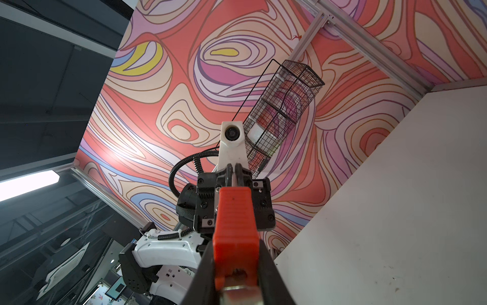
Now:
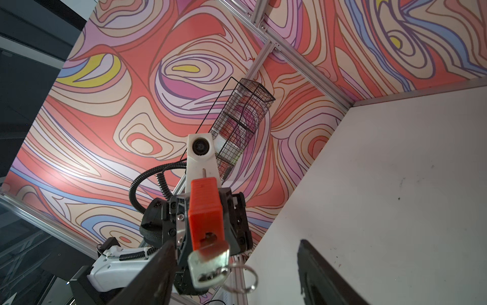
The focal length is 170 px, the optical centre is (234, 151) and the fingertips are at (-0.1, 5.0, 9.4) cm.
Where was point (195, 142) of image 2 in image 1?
[227, 129]
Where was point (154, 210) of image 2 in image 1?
[187, 193]
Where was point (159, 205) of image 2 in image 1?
[192, 188]
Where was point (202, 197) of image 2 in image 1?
[232, 217]
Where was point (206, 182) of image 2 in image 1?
[239, 195]
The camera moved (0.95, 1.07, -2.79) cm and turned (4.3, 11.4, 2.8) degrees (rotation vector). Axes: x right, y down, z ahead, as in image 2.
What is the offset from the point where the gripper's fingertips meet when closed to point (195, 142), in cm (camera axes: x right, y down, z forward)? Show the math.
Same point in image 1: (227, 129)
Lens distortion: small
Corrected for the turn = (227, 129) rotated by (-4.3, -11.4, -2.8) degrees = (192, 143)
Disparity in x = 192 − 195 = -3 px, too small to triangulate
Depth ≈ 21.8 cm
Right of the camera = (x − centre x) × depth / focal length = (195 − 234) × 21.8 / 170 = -5.0 cm
Down from the camera = (y − centre y) × depth / focal length = (142 − 151) × 21.8 / 170 = -1.2 cm
From the fingertips = (right, down, depth) − fingertips = (-5.0, -1.2, 21.8) − (-0.1, 5.0, 9.4) = (-4.9, -6.2, 12.4) cm
Would closing now pinch that exact spot? no
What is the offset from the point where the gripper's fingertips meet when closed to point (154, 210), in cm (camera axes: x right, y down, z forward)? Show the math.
Same point in image 1: (187, 193)
Lens distortion: small
Corrected for the turn = (187, 193) rotated by (-4.3, -11.4, -2.8) degrees = (149, 214)
Disparity in x = 149 − 154 = -5 px, too small to triangulate
Depth ≈ 25.5 cm
Right of the camera ≈ -11.9 cm
Down from the camera ≈ 8.3 cm
From the fingertips = (right, down, depth) − fingertips = (-11.9, 8.3, 25.5) − (-0.1, 5.0, 9.4) = (-11.8, 3.3, 16.1) cm
Would closing now pinch that exact spot? no
